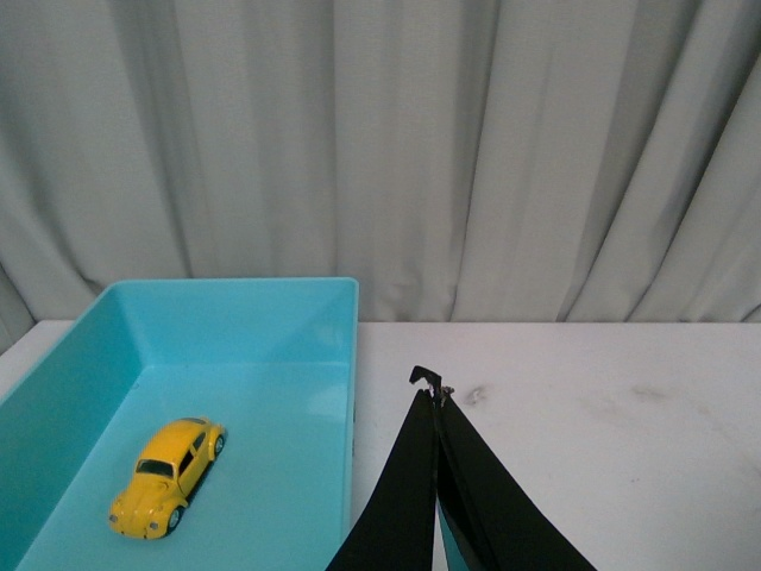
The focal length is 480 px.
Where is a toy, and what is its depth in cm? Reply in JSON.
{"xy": [173, 463], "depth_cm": 34.2}
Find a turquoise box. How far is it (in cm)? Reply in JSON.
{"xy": [255, 356], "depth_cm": 50.7}
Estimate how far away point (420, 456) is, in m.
0.077
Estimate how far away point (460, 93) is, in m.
0.423
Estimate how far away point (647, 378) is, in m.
0.505
